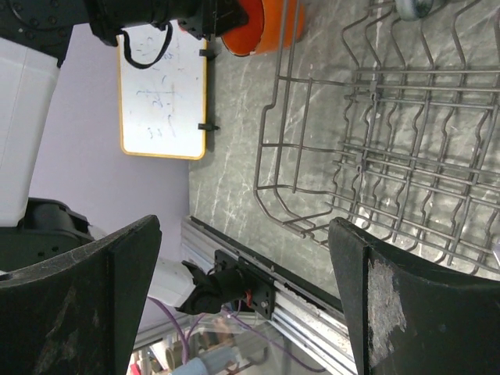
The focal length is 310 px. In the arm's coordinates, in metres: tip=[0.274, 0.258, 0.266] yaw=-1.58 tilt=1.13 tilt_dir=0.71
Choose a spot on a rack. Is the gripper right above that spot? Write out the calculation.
Rack: at (375, 156)
Going straight down, the gripper lands at: (462, 183)
Offset right in the image: about -0.096 m
Offset up in the image: about 0.022 m
Image right, in the arm's axes = (cos(yaw), sin(yaw)) = (cos(-1.58), sin(-1.58)) = (-0.009, -1.000)
Image up, in the arm's axes = (-sin(yaw), cos(yaw)) = (1.000, -0.009)
Move = offset right * image right + offset up * image up = -0.096 * (-0.009, -1.000) + 0.022 * (1.000, -0.009) = (0.023, 0.096) m
New position = tip + move = (0.274, 0.258) + (0.023, 0.096) = (0.297, 0.354) m
Length of the move = sqrt(0.023^2 + 0.096^2) = 0.099 m
Lined up (within 0.02 m)? 0.099 >= 0.02, so no
